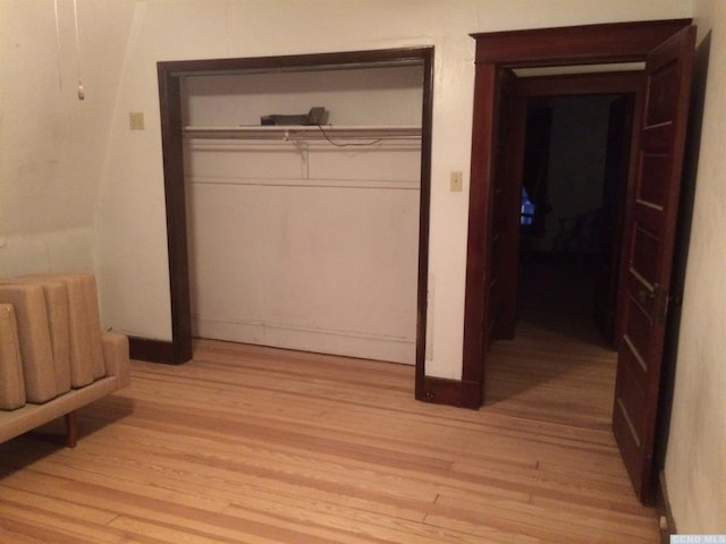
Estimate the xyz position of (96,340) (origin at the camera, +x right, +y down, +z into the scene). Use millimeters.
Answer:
(-1364, 352, 3043)

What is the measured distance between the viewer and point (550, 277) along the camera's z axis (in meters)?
7.46

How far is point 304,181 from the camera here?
4.29 metres

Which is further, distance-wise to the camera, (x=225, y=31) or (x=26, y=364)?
(x=225, y=31)

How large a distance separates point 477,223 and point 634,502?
5.14ft

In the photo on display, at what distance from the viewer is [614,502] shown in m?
2.55

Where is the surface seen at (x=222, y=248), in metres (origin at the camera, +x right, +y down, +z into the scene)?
(-1.09, -0.18, 4.62)

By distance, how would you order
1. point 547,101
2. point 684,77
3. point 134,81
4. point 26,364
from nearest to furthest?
1. point 684,77
2. point 26,364
3. point 134,81
4. point 547,101

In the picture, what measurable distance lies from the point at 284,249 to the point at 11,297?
2.05 metres

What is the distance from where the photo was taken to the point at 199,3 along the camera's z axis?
3.72m

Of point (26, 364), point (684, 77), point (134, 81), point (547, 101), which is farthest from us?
point (547, 101)

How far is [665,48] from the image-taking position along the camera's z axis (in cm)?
249

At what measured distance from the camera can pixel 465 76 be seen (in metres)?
3.22

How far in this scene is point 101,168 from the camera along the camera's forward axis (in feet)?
13.5

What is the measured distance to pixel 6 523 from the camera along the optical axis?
237cm

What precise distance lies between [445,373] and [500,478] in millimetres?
887

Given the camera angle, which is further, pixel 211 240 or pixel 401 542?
pixel 211 240

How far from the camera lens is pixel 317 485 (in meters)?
2.66

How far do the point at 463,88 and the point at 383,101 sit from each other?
91 cm

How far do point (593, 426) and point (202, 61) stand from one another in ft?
10.5

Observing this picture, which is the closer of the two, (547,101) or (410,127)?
(410,127)

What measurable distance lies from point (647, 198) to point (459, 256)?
1042 mm

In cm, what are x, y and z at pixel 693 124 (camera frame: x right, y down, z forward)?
(135, -60, 242)
